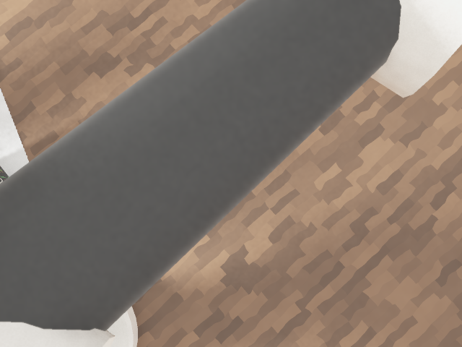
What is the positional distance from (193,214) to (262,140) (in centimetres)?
4.9

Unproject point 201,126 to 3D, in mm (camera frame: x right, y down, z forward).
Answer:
(-13, -21, 203)

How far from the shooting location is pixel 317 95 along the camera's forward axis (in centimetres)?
23.5

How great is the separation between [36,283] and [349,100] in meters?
0.459

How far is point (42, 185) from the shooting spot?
0.613 feet

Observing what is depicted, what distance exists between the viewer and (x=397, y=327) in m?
0.519

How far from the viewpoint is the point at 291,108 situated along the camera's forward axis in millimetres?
225

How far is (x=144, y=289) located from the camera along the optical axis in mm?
210

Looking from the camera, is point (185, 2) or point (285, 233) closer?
point (285, 233)

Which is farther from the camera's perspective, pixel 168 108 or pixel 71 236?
pixel 168 108

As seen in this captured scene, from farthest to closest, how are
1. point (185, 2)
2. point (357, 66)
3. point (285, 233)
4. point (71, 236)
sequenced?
point (185, 2) → point (285, 233) → point (357, 66) → point (71, 236)

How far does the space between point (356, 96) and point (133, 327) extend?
376 mm

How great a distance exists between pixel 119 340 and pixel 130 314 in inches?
1.13

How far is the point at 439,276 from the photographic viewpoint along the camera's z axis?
0.527 m

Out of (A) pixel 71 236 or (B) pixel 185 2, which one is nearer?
(A) pixel 71 236

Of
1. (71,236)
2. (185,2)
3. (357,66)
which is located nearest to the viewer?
(71,236)

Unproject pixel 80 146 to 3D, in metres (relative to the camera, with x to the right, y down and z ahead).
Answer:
(-0.066, -0.012, 0.197)

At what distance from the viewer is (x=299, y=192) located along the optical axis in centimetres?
53.7

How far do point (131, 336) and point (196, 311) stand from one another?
78 mm

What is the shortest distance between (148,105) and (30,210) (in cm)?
6.7

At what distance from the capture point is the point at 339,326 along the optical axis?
51.8 centimetres

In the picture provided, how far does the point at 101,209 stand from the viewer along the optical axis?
18.4 cm

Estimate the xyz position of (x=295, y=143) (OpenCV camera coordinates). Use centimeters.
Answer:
(3.5, -1.6, 24.5)
